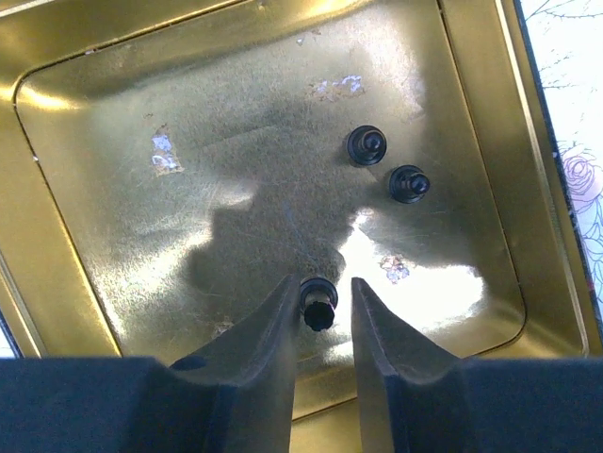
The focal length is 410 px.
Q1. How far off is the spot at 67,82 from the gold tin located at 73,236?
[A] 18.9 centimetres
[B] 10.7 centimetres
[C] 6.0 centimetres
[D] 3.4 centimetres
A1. C

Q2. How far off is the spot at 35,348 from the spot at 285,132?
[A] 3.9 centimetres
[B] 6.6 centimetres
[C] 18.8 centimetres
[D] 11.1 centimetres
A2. D

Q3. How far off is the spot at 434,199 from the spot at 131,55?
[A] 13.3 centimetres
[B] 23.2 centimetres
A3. A

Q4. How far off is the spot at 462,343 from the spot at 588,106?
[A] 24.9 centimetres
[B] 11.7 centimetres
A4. B

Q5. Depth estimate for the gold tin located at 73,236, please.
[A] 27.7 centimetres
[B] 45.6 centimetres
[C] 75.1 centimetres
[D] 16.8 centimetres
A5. D

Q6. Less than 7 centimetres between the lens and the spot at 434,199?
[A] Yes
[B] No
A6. B

